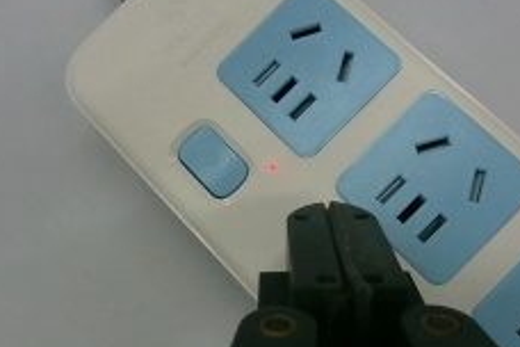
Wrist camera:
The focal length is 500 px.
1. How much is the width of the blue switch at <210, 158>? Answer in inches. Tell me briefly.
About 0.4 inches across.
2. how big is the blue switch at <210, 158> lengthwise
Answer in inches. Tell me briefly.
around 0.7 inches
